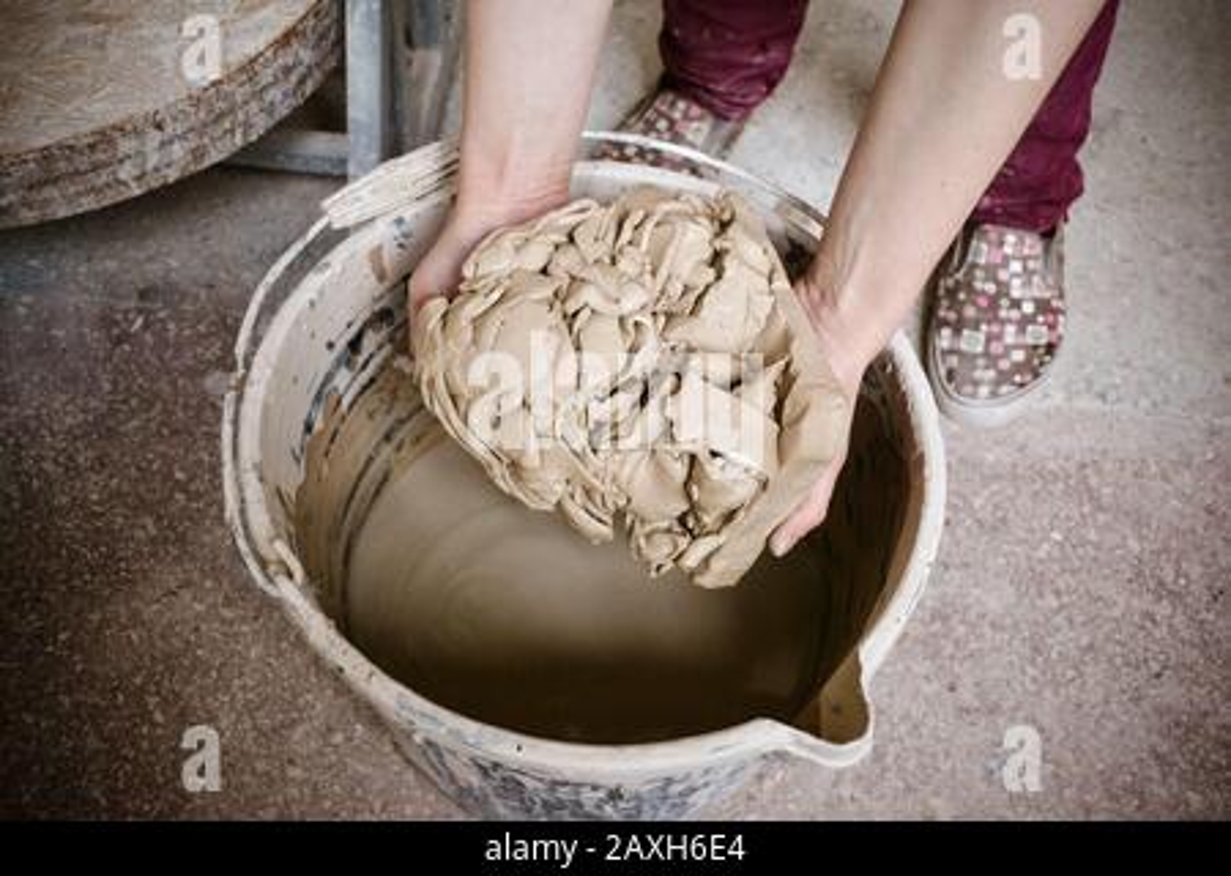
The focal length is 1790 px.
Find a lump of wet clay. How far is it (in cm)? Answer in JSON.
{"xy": [638, 376], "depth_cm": 82.8}
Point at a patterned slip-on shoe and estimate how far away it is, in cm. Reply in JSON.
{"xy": [997, 324], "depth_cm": 113.9}
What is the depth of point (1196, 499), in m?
1.120
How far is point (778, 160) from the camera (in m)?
1.259
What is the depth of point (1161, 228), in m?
1.239
